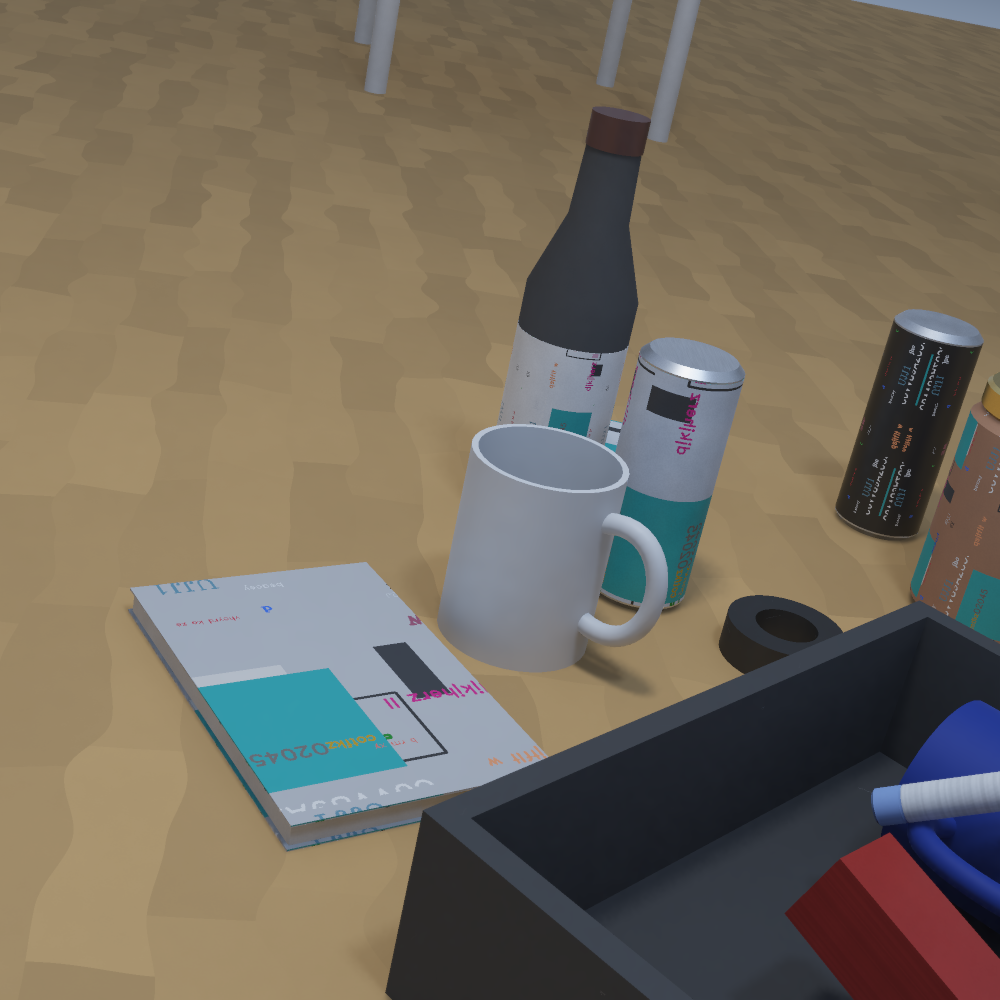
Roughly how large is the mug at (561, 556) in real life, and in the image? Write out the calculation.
True span: about 11.5 cm
Opposite edges: (538, 671), (585, 437)
Span in the image = sqrt((585 - 538)^2 + (671 - 437)^2) = 239 px
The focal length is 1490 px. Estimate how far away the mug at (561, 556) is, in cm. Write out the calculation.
Distance = focal length * true span / span in the image = 1490 * 11.5 / 239 = 71.7 cm
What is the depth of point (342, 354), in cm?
102.9
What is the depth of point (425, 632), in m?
0.686
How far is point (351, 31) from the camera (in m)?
2.336
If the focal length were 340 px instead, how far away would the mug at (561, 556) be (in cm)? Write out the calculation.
Distance = focal length * true span / span in the image = 340 * 11.5 / 239 = 16.4 cm
